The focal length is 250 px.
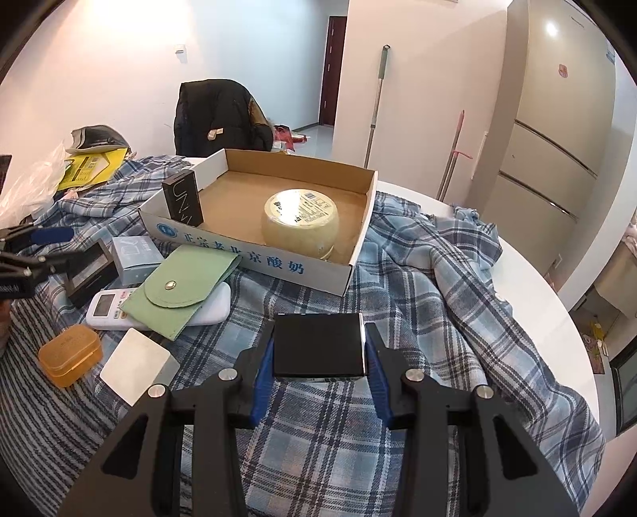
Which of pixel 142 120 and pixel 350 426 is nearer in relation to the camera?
pixel 350 426

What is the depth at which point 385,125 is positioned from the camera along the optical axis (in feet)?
4.161

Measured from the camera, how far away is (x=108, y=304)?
153mm

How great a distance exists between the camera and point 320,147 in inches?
112.71

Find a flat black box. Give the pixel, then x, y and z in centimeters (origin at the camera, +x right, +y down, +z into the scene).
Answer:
(319, 344), at (0.1, 3.5, 10.4)

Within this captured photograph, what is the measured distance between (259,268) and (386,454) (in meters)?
0.178

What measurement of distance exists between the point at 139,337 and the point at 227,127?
1.402m

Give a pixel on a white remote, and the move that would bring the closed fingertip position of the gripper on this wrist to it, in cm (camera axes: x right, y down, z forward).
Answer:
(213, 308), offset (-7.5, -0.6, 3.4)

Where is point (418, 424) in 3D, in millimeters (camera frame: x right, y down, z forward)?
(29, 45, 55)

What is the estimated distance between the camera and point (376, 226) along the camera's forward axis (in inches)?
11.21

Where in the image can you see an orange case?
(70,354)

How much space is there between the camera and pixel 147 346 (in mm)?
132

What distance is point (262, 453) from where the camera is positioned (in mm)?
112

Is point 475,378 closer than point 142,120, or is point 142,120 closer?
point 475,378

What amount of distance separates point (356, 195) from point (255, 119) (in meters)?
1.237

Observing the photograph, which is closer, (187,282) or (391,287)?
(187,282)

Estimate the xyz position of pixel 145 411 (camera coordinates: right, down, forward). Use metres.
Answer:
(-0.054, 0.046, 0.052)

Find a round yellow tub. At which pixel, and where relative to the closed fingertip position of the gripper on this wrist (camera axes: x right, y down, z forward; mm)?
(301, 223), offset (-14, -71, 69)

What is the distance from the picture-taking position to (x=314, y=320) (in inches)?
4.40

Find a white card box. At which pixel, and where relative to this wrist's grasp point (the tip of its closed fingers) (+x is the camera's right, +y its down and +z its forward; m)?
(137, 364), offset (-0.120, 0.029, -0.009)

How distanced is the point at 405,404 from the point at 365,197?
11.56 inches

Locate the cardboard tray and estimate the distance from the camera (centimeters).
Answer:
[247,255], 20.3 centimeters

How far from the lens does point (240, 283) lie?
19.6 centimetres
